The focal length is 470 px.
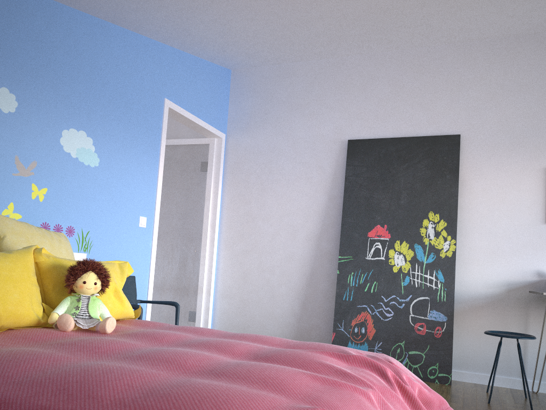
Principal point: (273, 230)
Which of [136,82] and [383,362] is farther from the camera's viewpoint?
[136,82]

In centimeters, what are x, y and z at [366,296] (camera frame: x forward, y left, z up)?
(397, -79, -55)

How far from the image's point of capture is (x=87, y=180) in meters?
3.13

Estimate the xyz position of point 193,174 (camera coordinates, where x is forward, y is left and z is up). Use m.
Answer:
(4.82, 0.81, 0.58)

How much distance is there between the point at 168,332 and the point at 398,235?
2.45 meters

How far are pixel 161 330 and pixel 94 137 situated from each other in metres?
1.65

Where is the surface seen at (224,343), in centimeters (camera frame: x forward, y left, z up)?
(188, 19, -45)

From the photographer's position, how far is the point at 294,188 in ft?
14.8

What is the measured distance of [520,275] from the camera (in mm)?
3689

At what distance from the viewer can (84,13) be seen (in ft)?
10.1

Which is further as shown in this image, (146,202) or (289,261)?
(289,261)

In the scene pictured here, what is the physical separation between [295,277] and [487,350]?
1.71m

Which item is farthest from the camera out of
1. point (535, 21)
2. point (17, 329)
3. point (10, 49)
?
point (535, 21)

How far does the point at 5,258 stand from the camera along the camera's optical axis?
1923 mm

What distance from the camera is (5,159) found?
2.58m

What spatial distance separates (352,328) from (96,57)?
9.26 ft

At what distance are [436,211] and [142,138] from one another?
2.43 metres

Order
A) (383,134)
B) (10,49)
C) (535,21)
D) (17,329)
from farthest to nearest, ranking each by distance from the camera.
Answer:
(383,134) → (535,21) → (10,49) → (17,329)

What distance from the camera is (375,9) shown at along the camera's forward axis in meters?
3.16

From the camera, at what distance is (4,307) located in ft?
5.96

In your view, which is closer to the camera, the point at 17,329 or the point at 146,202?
the point at 17,329

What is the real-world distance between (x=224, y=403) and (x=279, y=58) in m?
3.92

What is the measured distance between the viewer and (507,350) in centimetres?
367
